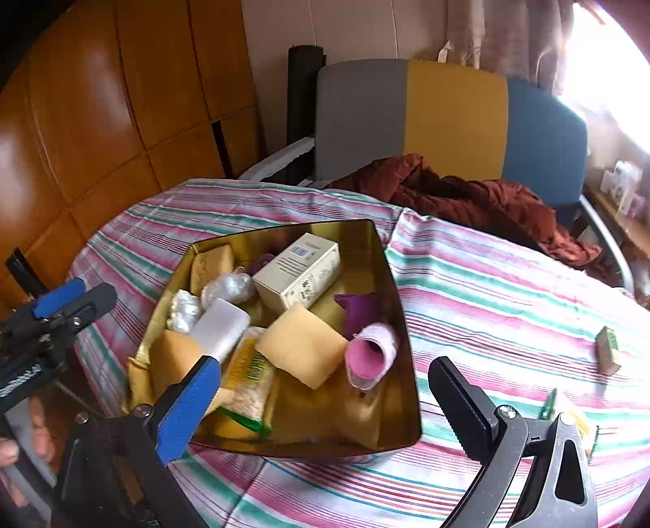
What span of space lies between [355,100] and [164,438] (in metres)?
1.05

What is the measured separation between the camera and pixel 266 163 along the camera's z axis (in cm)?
75.8

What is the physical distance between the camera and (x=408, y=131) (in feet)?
2.44

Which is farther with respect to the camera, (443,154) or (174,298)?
(443,154)

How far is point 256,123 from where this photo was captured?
1.20 meters

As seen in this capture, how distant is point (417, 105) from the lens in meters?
0.67

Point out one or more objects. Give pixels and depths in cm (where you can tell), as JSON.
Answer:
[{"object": "small green packet", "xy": [607, 349]}, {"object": "pink roller", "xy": [372, 358], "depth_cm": 18.1}, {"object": "cream carton", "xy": [299, 270], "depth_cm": 26.8}, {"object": "gold tin", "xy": [400, 325], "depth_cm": 21.6}, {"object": "striped tablecloth", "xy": [508, 284], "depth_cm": 29.1}, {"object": "white bar", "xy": [222, 327], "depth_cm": 24.4}]

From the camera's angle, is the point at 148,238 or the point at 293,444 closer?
the point at 293,444

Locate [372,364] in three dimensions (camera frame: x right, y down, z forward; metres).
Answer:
(0.036, 0.060, 0.178)

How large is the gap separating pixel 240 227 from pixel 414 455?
0.45 metres

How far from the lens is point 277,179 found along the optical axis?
37.03 inches

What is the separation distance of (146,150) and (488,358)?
1.17 m

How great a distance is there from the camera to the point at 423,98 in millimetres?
648

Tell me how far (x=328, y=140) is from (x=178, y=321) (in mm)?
926

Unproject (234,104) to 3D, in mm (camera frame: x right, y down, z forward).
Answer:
(-473, -943, 1003)

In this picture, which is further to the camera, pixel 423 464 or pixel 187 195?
pixel 187 195

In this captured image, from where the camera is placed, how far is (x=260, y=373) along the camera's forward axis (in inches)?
8.29

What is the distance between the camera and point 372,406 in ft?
0.69
